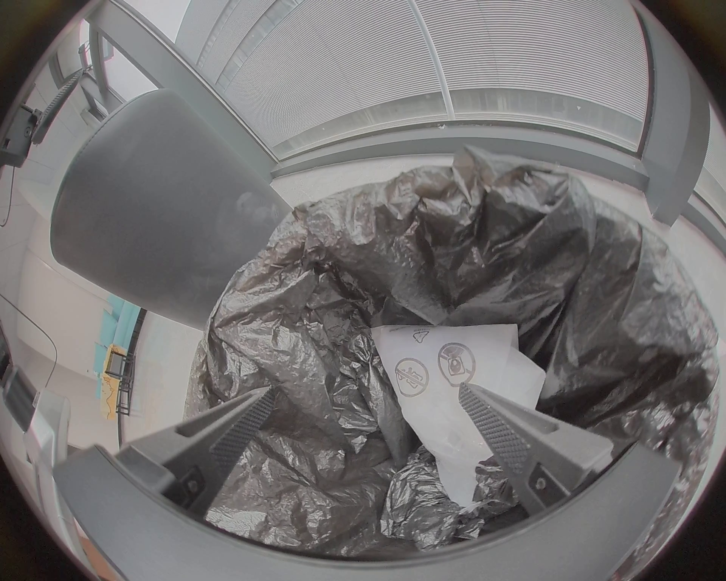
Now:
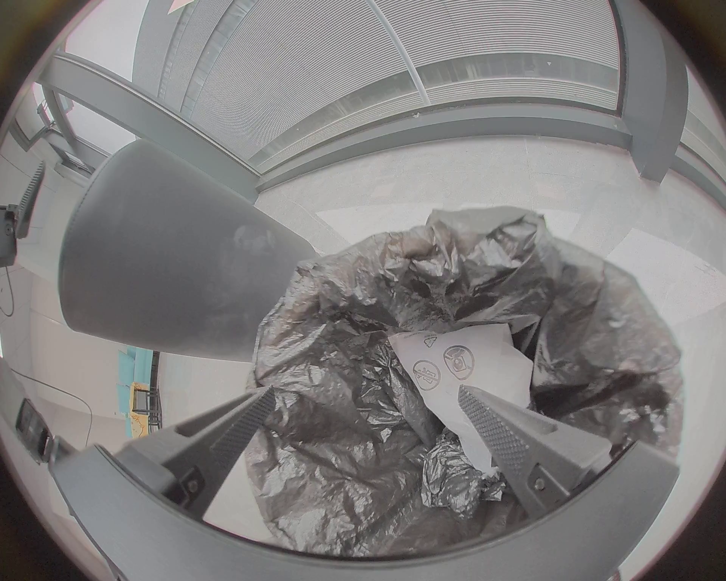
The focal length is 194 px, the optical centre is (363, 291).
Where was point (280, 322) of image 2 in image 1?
[257, 264]
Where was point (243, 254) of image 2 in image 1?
[242, 219]
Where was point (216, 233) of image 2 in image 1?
[220, 192]
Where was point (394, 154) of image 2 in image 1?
[413, 161]
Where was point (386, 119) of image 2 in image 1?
[411, 126]
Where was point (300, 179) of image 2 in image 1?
[317, 171]
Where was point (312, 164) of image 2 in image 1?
[331, 159]
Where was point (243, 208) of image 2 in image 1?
[253, 177]
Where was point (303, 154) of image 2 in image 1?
[324, 148]
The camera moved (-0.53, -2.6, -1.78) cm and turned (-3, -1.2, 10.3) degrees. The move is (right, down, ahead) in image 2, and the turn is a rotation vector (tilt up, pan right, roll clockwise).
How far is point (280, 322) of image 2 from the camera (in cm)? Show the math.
Match in image 1: (257, 264)
Lens distortion: too large to triangulate
Estimated depth ~ 10.5 cm
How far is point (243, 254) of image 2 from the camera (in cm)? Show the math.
Match in image 1: (242, 219)
Lens distortion: too large to triangulate
Estimated depth ~ 24.2 cm
